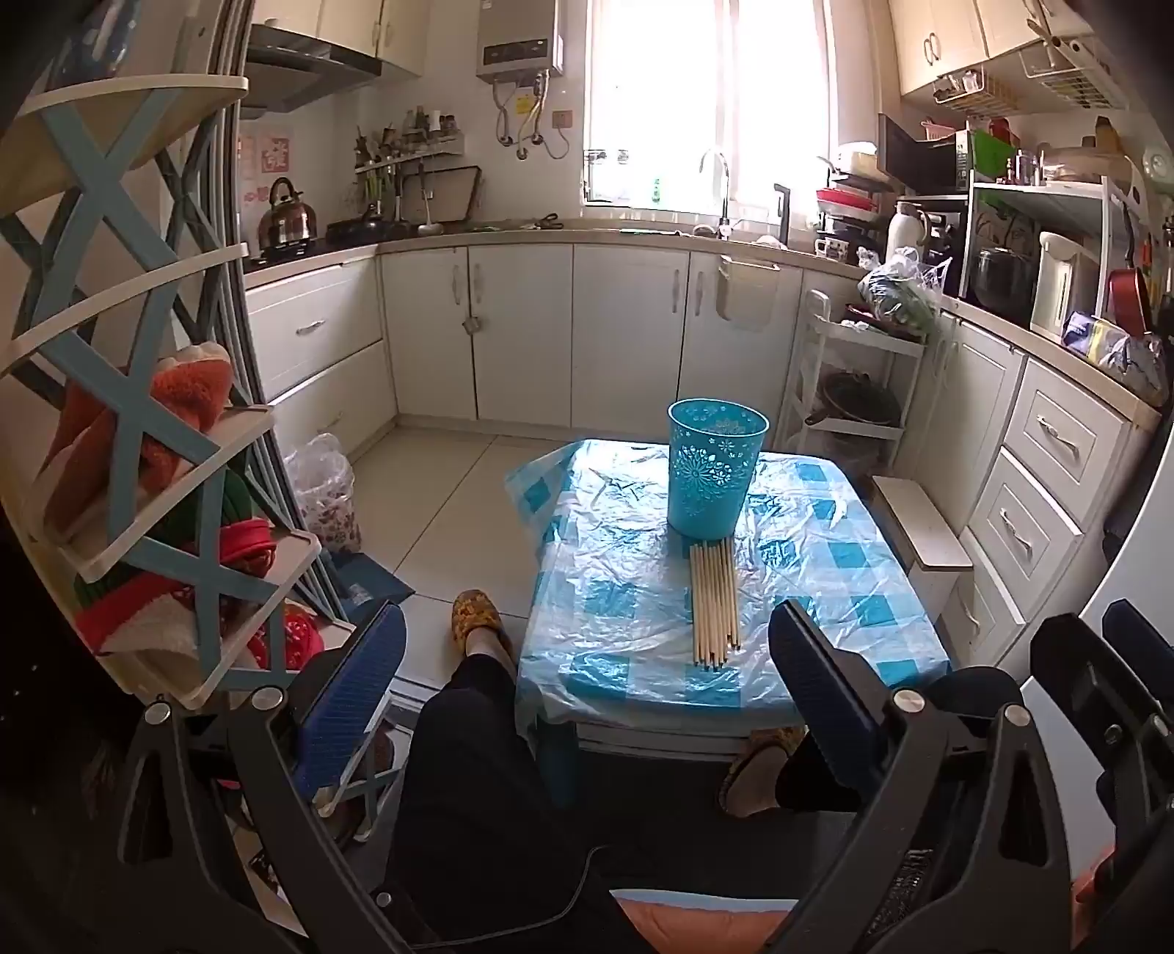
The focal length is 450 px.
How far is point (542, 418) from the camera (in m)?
1.649
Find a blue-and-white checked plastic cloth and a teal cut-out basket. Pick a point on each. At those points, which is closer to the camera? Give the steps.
Blue-and-white checked plastic cloth: at (609, 637), depth ≈ 44.9 cm
Teal cut-out basket: at (715, 439), depth ≈ 50.9 cm
Comparison: 44.9 < 50.9
Closer: blue-and-white checked plastic cloth
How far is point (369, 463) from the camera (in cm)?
155.0
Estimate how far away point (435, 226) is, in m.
1.548
